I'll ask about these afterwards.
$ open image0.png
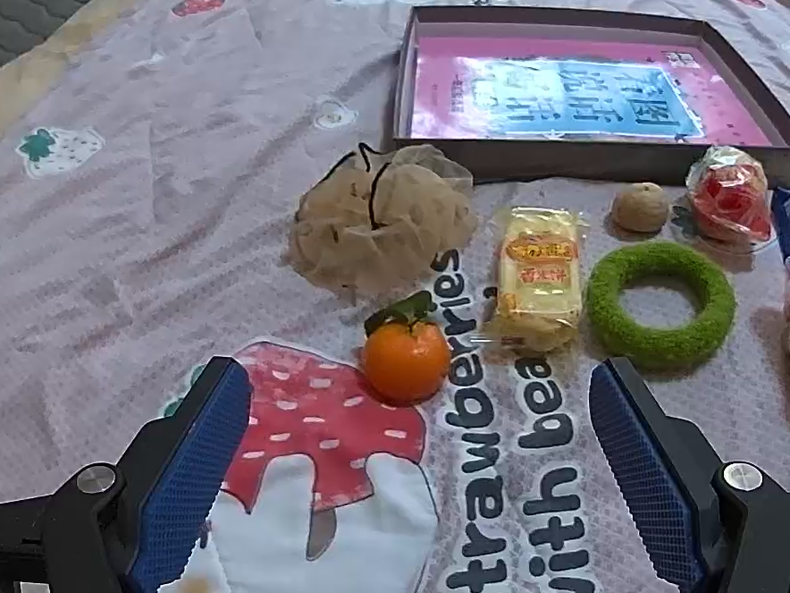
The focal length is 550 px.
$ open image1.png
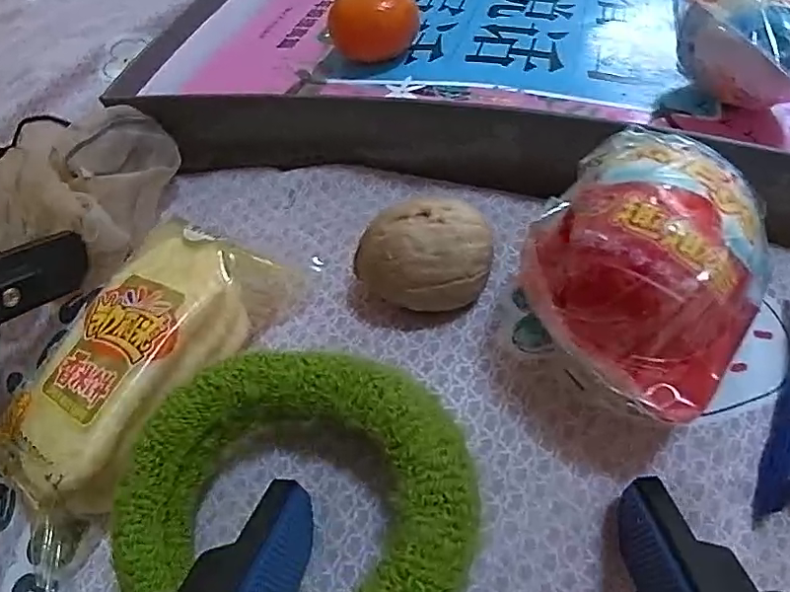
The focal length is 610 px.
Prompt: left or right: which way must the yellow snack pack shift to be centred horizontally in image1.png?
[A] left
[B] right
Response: [B]

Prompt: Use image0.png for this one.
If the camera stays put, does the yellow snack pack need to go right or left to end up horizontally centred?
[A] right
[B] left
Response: [B]

